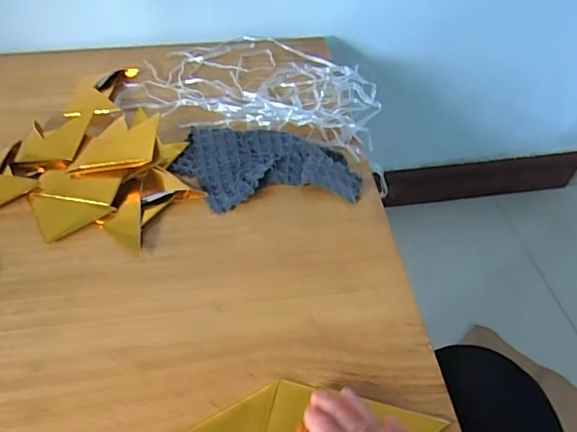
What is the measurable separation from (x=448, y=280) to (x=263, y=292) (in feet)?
2.534

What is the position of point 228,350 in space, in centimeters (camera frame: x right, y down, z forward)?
(-5.2, 11.7, 43.3)

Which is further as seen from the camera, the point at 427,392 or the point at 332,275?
the point at 332,275

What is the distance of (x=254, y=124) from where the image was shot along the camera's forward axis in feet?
2.019

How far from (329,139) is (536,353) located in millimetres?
703

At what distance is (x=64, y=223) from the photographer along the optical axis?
19.93 inches

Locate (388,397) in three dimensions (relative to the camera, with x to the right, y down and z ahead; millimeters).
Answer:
(81, 147, 410)

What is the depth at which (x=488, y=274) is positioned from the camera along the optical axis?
1.101 meters

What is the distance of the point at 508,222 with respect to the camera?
1090 millimetres

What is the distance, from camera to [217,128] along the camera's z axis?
604 mm

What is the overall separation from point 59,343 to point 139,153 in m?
0.205

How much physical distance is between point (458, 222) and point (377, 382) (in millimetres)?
795

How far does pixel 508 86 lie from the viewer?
95.2 cm

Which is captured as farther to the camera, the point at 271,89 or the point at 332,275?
the point at 271,89

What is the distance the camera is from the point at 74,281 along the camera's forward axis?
1.541 ft

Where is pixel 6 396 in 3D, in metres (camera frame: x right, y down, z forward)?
(-0.230, 0.147, 0.398)

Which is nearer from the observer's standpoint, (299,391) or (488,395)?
(299,391)

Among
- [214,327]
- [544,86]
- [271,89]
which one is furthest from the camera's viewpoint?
[544,86]

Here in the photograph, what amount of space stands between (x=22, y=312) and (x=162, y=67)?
389 mm

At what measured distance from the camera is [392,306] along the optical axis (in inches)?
18.30

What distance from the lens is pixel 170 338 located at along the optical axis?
439mm

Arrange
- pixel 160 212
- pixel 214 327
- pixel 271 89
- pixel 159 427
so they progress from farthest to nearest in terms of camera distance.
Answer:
1. pixel 271 89
2. pixel 160 212
3. pixel 214 327
4. pixel 159 427

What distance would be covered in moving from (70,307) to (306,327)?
21.7 centimetres
